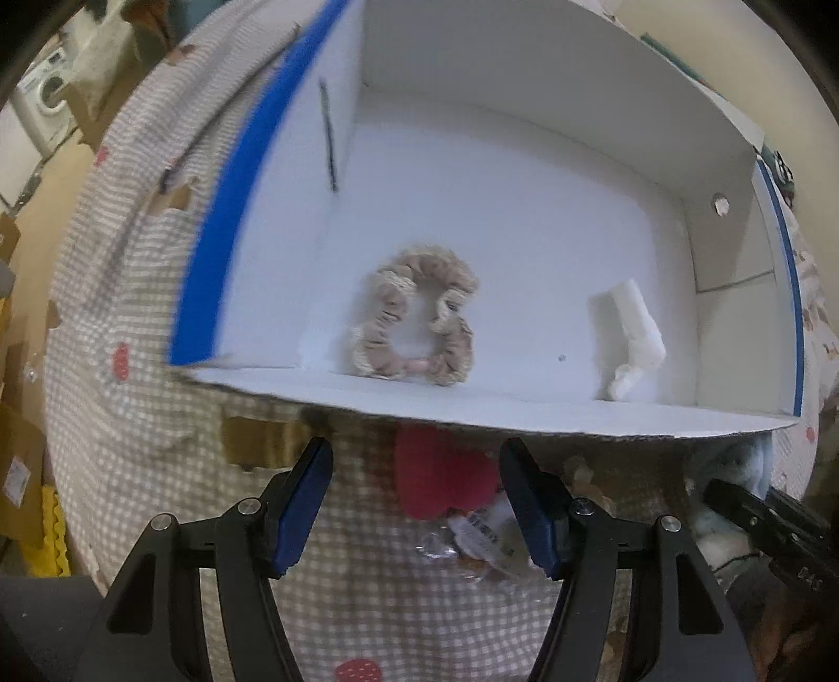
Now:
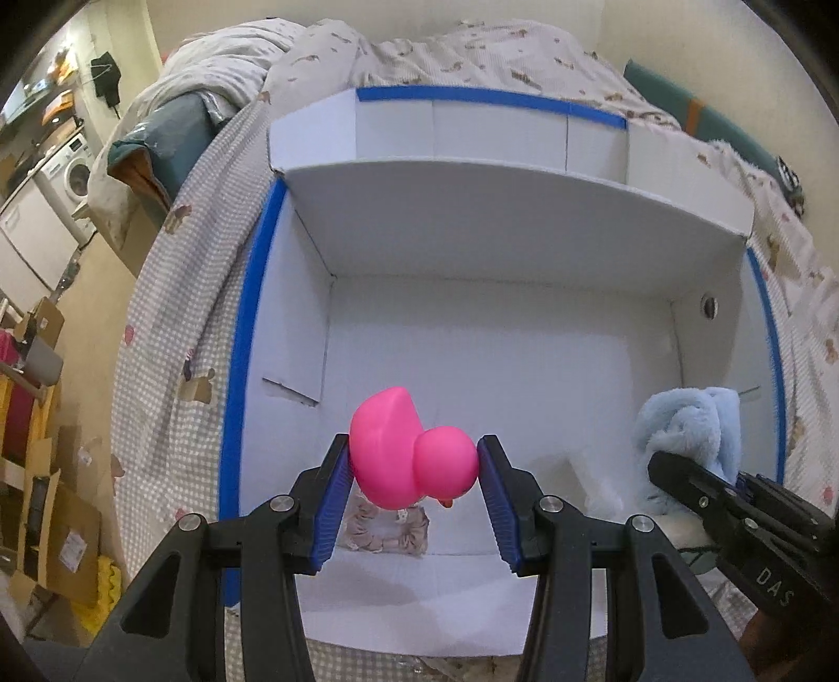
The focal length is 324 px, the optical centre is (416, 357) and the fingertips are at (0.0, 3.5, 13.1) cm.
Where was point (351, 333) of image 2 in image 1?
[380, 137]
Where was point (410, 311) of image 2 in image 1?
[445, 129]
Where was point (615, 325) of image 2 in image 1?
[634, 196]
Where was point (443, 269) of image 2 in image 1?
[483, 99]
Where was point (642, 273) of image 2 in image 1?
[665, 154]
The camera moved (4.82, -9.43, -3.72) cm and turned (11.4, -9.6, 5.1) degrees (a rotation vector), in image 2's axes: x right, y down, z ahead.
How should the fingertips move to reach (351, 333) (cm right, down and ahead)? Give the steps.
In image 1: (380, 137)
Lens distortion: too large to triangulate
Depth ≈ 24.8 cm
Right of the camera = (x − centre x) × depth ÷ focal length = (351 − 416) × 24.8 ÷ 324 = -5.0 cm
Down from the camera = (y − centre y) × depth ÷ focal length = (333 − 357) × 24.8 ÷ 324 = -1.8 cm
From the fingertips = (right, down, depth) − fingertips = (-5.0, -1.8, 24.8) − (0.0, 3.5, 13.1) = (-5.0, -5.3, 11.7) cm
Between the fingers? no
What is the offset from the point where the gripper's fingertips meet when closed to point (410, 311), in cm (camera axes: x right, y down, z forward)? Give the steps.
In image 1: (445, 129)
Lens distortion: too large to triangulate
Depth ≈ 25.0 cm
Right of the camera = (x − centre x) × depth ÷ focal length = (410 − 416) × 25.0 ÷ 324 = -0.5 cm
Down from the camera = (y − centre y) × depth ÷ focal length = (311 − 357) × 25.0 ÷ 324 = -3.5 cm
From the fingertips = (right, down, depth) − fingertips = (-0.5, -3.5, 25.0) − (0.0, 3.5, 13.1) = (-0.5, -7.0, 11.9) cm
Between the fingers? no
